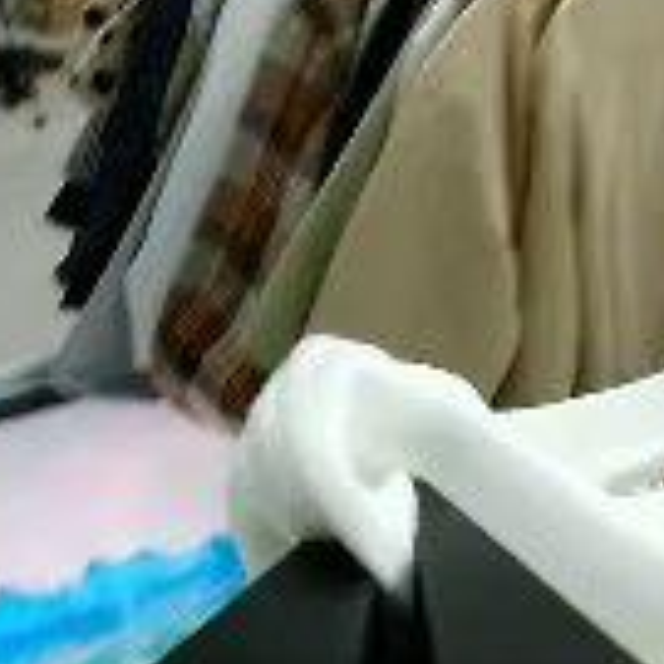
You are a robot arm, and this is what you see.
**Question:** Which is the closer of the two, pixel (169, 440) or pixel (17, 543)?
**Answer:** pixel (17, 543)

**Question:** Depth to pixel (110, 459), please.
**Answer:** ~113.2 centimetres

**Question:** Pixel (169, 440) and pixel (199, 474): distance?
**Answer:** ~5.8 centimetres

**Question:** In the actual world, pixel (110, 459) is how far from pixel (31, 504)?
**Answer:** ~10.1 centimetres

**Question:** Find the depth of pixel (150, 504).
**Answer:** ~108.7 centimetres

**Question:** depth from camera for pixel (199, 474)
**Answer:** ~113.8 centimetres

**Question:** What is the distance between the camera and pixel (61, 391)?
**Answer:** ~119.9 centimetres

